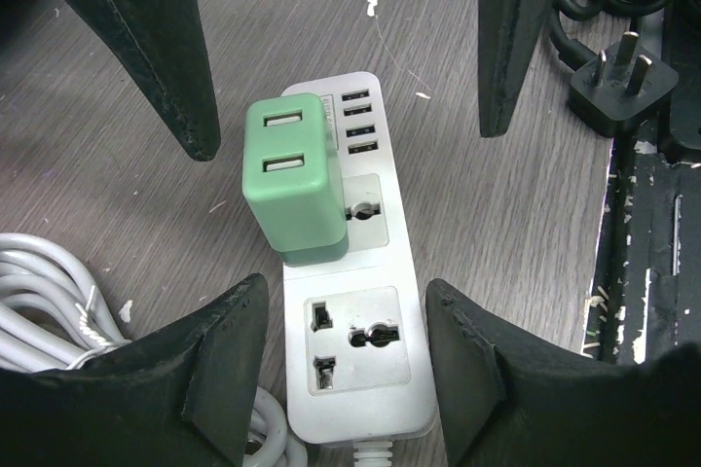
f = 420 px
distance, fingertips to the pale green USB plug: 1.9 inches
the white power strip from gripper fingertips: 1.1 inches
